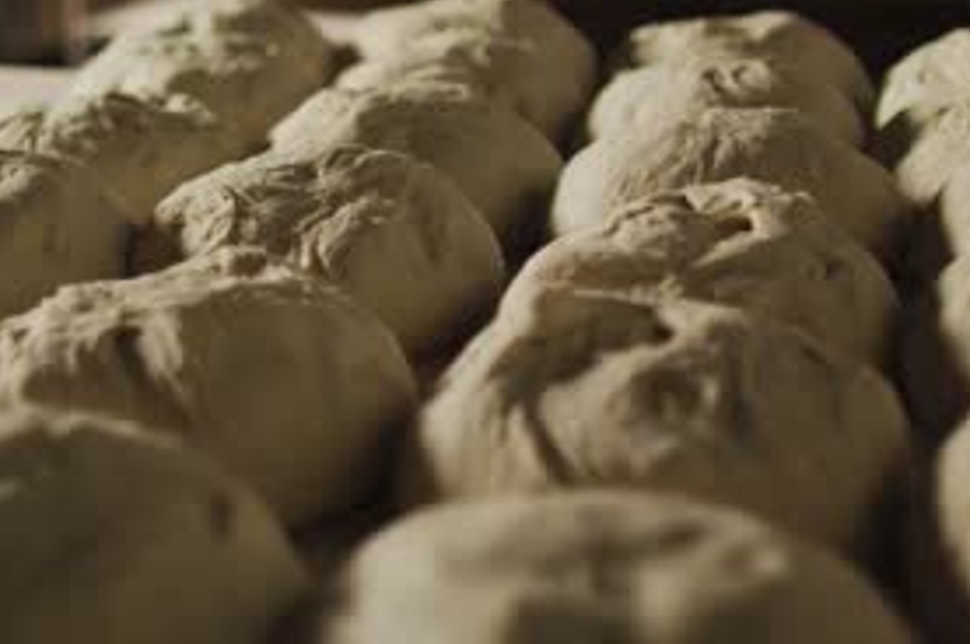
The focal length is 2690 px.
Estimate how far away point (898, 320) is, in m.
1.221
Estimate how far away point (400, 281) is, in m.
1.249
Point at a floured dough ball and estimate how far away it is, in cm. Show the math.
Position in the image: (663, 414)
Endpoints: (435, 397), (905, 435)
Size in the image = sqrt((905 - 435)^2 + (435 - 397)^2) = 472 px
Real size ≈ 18.0 cm
Distance from the camera = focal length * real size / size in the image = 2690 * 18.0 / 472 = 102.6 cm
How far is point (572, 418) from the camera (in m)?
1.017
